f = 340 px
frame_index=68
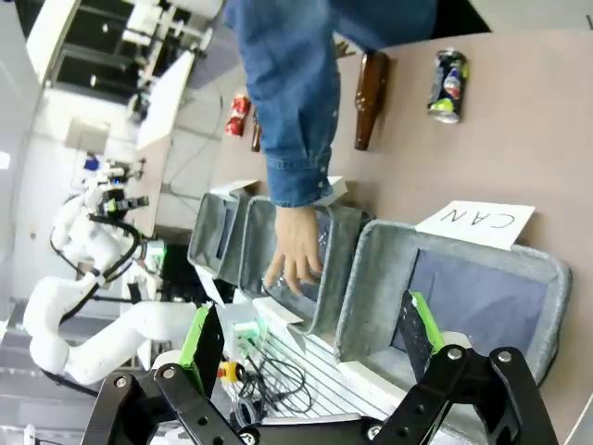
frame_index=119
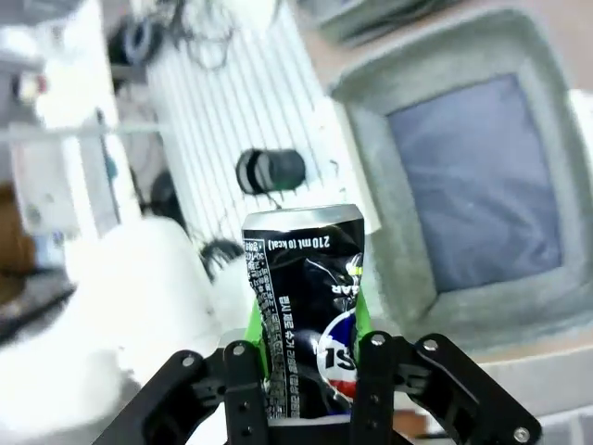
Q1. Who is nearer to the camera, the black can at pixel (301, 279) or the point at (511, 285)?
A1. the black can at pixel (301, 279)

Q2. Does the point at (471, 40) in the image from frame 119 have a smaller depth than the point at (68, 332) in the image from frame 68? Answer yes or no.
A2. yes

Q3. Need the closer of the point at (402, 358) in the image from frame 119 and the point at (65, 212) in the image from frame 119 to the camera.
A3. the point at (402, 358) in the image from frame 119

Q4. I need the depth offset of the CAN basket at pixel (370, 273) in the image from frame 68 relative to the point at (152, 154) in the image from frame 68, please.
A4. -1611 mm

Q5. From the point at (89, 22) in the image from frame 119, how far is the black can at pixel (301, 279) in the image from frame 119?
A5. 1031 mm

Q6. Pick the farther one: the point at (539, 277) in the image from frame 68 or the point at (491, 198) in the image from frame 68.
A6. the point at (491, 198) in the image from frame 68

